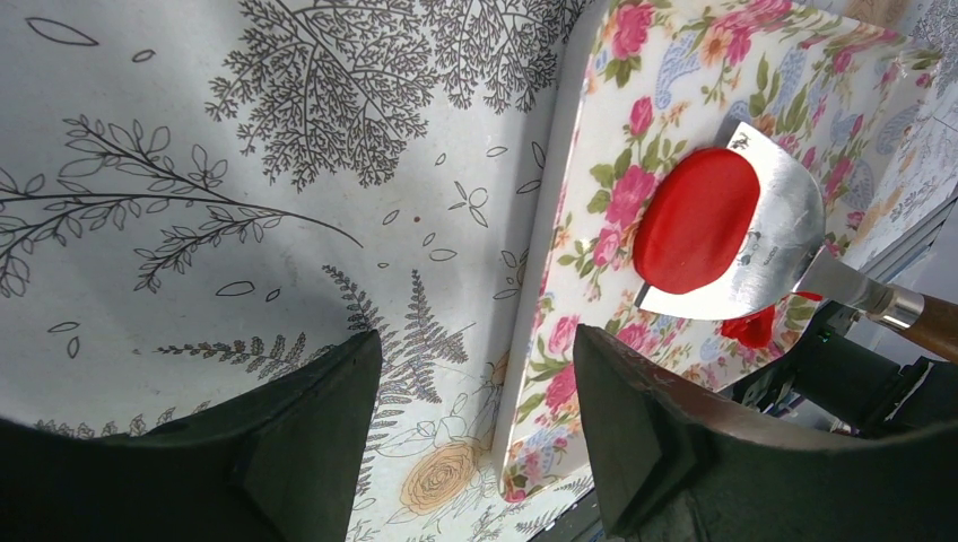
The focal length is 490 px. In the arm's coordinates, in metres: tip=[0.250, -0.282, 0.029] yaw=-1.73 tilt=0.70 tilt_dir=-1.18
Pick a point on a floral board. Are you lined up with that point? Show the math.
Floral board: pixel (769, 62)
Going straight down, the gripper lands at: (442, 309)
Offset right in the picture ≈ 0.160 m
Offset up in the picture ≈ 0.068 m
Picture right, in the arm's axes = (cos(yaw), sin(yaw)) = (cos(-1.73), sin(-1.73)) = (-0.159, -0.987)
Picture up, in the arm's axes = (-sin(yaw), cos(yaw)) = (0.987, -0.159)
Move = offset right · picture right + offset up · picture up = 0.160 · (-0.159, -0.987) + 0.068 · (0.987, -0.159) = (0.042, -0.169) m
New position = tip + move = (0.250, -0.282) + (0.042, -0.169) = (0.292, -0.451) m
Length of the move = √(0.042² + (-0.169)²) = 0.174 m
Lined up (within 0.02 m)? 0.174 ≥ 0.02, so no
